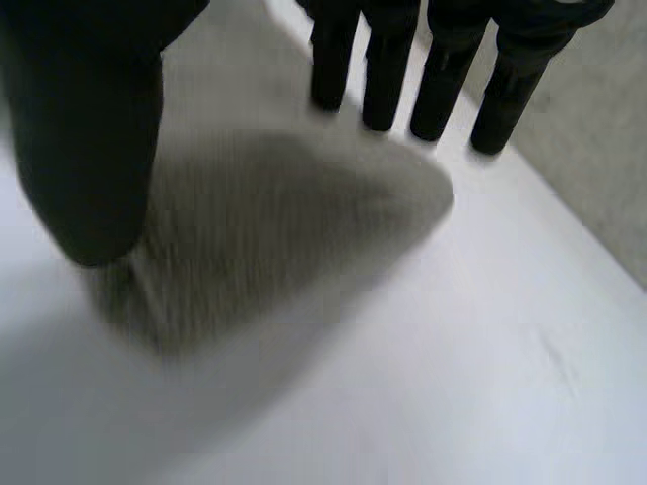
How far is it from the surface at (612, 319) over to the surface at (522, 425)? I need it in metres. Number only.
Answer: 0.259
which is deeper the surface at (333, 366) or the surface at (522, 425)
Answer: surface at (522, 425)
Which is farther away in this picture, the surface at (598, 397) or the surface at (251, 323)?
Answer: surface at (598, 397)
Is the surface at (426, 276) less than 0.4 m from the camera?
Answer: Yep.
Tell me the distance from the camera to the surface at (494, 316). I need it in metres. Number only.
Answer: 0.266
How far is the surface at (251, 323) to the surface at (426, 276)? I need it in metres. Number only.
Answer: 0.130
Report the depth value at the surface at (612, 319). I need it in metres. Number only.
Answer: 0.396
